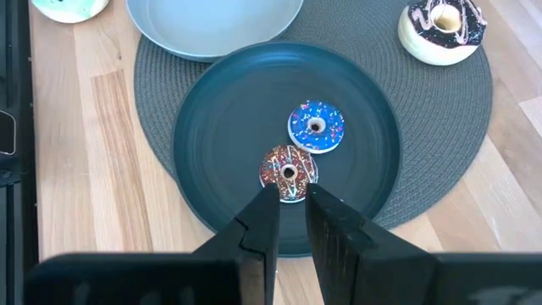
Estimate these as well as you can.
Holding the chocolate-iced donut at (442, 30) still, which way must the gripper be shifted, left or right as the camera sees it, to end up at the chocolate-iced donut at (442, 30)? right
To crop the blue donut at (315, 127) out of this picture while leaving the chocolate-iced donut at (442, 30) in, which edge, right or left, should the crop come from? left
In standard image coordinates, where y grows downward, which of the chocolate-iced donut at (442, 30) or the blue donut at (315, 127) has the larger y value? the blue donut
